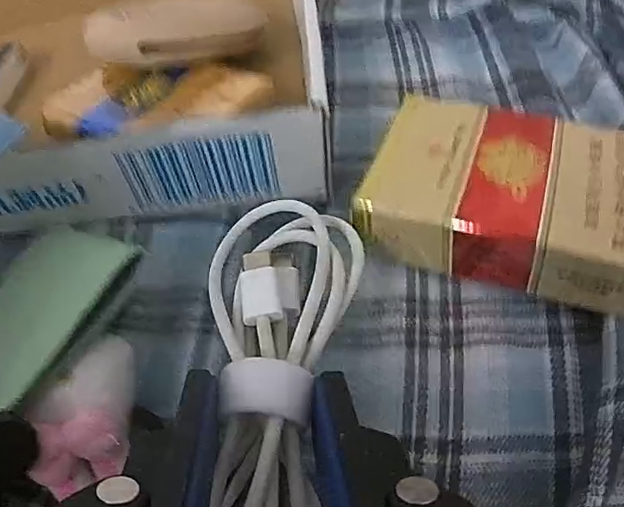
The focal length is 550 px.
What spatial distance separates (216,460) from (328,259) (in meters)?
0.06

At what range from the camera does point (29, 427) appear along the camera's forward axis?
112 millimetres

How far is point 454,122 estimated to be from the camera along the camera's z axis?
0.549 feet

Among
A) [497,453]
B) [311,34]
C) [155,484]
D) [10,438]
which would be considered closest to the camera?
[155,484]

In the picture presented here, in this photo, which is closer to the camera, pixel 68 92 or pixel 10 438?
pixel 10 438

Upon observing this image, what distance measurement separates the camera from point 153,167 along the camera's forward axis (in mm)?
164

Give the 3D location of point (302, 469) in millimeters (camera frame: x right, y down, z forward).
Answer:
(-1, 48, 115)

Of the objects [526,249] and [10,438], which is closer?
[10,438]

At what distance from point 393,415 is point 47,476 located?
9.0 cm

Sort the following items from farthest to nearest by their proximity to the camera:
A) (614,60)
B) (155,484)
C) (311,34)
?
1. (614,60)
2. (311,34)
3. (155,484)

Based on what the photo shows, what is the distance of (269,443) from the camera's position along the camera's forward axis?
110 millimetres

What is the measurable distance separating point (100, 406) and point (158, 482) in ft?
0.15

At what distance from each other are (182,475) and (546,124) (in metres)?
0.15

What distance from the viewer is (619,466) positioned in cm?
10.9

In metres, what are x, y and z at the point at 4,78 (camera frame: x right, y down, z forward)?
(-0.153, -0.088, 0.233)

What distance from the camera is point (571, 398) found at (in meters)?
0.14

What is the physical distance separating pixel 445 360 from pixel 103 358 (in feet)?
0.30

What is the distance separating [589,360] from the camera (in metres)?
0.14

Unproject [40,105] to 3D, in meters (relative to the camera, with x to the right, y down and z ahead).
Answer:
(-0.131, -0.073, 0.236)

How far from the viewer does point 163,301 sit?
0.17 metres

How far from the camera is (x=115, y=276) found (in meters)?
0.13

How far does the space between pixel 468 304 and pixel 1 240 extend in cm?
17.1
